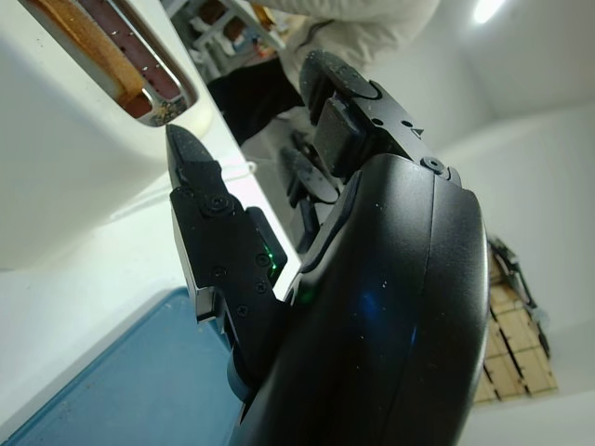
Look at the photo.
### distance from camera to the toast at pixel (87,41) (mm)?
127 mm.

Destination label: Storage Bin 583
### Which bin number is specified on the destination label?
The destination label specifies bin number 583.

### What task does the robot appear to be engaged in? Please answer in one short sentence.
The robot appears to be handling bread at a toaster.

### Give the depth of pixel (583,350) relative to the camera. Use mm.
2123 mm.

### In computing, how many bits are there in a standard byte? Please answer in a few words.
Eight bits

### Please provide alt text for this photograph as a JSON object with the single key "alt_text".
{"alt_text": "A black robotic gripper beside a white appliance with a browned, bread-like item in its slot, above a white surface with a flat blue object."}

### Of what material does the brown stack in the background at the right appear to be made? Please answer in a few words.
Apparently cardboard or wood

